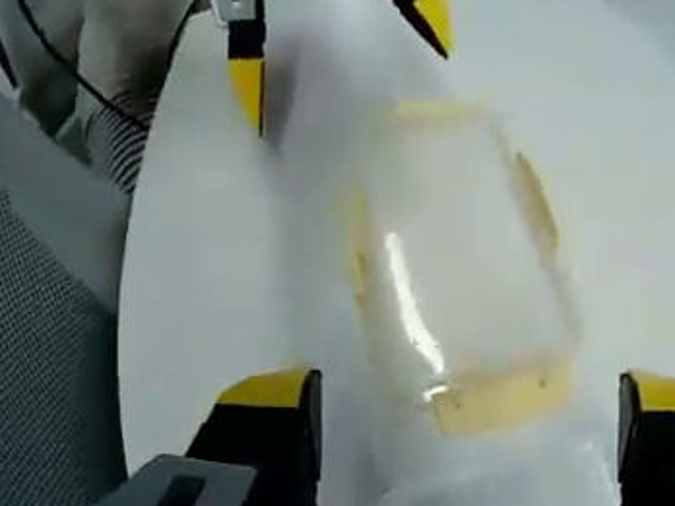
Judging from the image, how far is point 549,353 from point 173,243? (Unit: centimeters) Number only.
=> 23.6
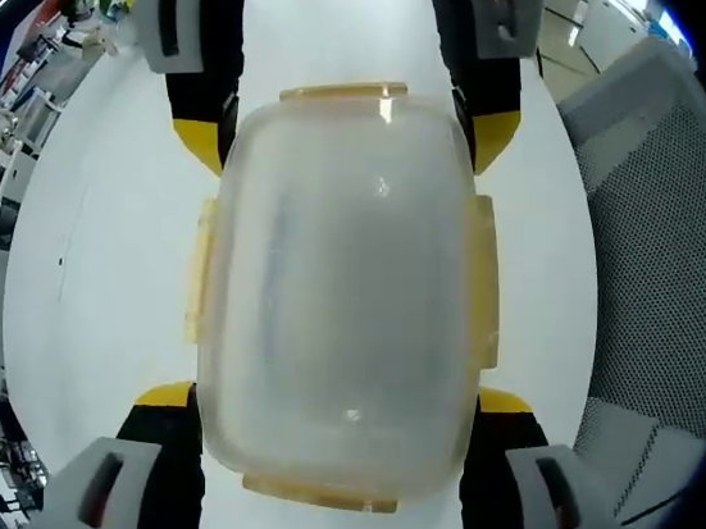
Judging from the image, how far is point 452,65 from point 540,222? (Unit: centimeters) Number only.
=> 14.1
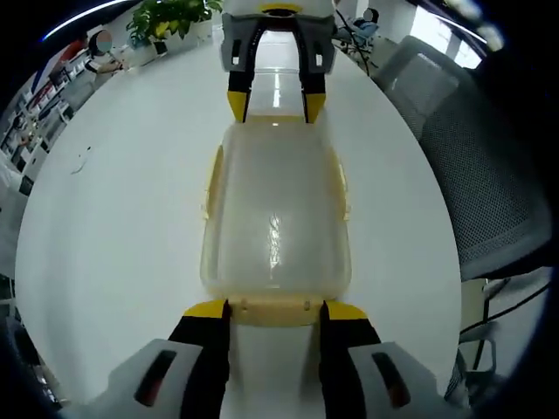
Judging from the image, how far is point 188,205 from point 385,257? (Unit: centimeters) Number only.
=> 18.1
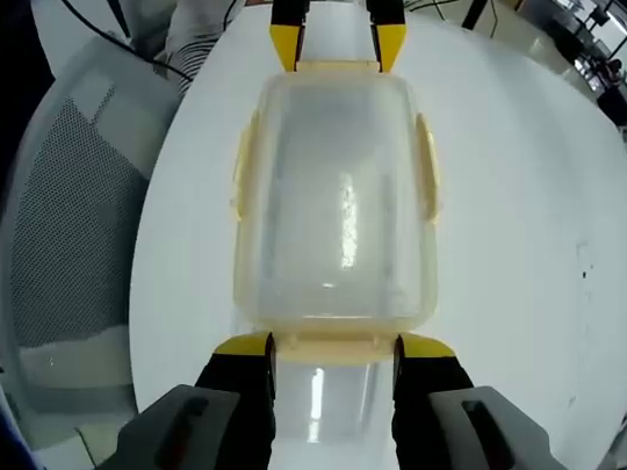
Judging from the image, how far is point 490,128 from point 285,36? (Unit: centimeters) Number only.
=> 27.3
